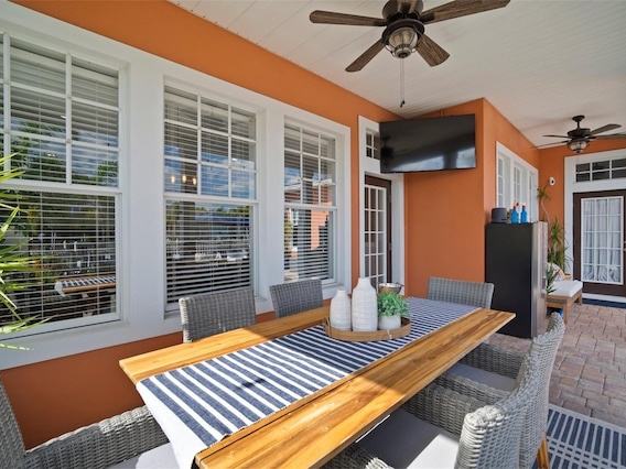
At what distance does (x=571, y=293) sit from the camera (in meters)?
4.56

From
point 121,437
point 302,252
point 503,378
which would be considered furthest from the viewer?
point 302,252

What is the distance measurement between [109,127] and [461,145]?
3.73m

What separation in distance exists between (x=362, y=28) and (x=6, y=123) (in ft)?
8.43

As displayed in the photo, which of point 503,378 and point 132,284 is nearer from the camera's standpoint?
point 503,378

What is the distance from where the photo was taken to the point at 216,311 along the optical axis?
2.02 m

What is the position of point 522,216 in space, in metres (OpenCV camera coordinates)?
(2.64, -0.23, 3.95)

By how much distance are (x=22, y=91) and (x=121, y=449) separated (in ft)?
6.86

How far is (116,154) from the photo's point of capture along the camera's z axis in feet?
7.32

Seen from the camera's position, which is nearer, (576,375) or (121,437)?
(121,437)

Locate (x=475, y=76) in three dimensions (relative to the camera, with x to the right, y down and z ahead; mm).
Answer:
(1777, -1725, 3445)

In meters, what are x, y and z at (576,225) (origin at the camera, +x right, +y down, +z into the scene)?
(5.23, -0.18, 6.23)

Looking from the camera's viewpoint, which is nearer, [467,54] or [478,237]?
[467,54]

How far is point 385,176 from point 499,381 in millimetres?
3181

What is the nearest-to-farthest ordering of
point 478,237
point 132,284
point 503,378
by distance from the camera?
point 503,378, point 132,284, point 478,237

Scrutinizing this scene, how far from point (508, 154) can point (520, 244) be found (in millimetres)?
1686

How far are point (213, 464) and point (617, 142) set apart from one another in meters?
7.84

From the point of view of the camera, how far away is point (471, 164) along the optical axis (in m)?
3.94

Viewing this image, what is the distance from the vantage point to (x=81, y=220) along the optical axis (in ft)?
6.93

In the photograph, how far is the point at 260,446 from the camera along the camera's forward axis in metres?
0.87

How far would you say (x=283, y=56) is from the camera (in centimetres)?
308

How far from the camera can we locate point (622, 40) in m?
2.85

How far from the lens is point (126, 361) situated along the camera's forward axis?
55.4 inches
